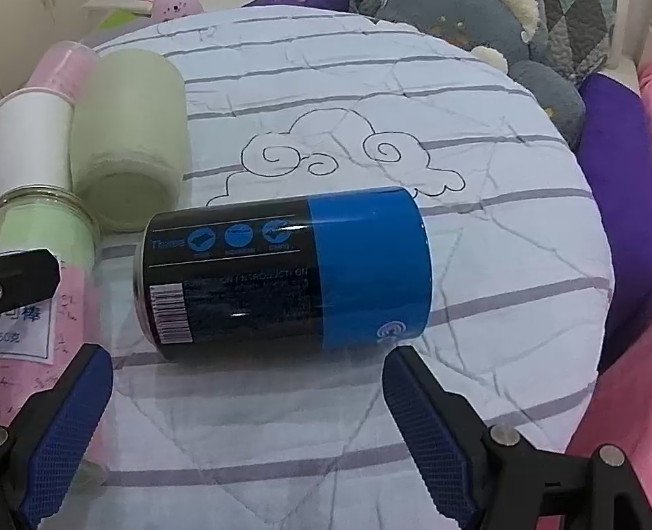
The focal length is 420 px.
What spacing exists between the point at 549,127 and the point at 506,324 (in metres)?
0.205

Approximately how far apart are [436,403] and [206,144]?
0.245 m

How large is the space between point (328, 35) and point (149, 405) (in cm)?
38.1

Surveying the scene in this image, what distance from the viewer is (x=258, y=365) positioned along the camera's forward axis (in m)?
0.183

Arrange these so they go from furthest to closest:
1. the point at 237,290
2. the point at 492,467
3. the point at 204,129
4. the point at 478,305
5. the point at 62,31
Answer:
1. the point at 62,31
2. the point at 204,129
3. the point at 478,305
4. the point at 237,290
5. the point at 492,467

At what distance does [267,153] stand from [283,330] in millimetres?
155

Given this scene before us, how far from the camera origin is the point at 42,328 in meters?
0.126

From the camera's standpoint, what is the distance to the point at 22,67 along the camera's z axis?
4.620 feet

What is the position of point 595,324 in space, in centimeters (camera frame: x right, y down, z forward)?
(15.6, 3.5, 20.4)

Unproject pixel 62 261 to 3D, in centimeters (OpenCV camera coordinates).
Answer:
(-11.1, 0.0, 15.4)

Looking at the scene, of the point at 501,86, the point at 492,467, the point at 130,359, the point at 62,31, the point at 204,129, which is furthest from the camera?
the point at 62,31

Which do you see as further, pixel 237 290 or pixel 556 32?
pixel 556 32

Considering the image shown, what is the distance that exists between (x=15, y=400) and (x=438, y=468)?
0.416ft

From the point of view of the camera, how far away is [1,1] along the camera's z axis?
1.140 metres

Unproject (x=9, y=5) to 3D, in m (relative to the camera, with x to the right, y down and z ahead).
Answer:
(-1.319, -1.141, 1.181)

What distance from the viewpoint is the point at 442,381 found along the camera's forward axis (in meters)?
0.181

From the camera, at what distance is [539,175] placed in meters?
0.267

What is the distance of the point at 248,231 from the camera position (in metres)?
0.151

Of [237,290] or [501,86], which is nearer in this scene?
[237,290]

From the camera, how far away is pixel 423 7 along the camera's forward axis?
2.452 ft

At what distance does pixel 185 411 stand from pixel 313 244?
9.1 cm

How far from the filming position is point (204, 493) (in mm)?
147

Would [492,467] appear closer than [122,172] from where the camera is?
Yes
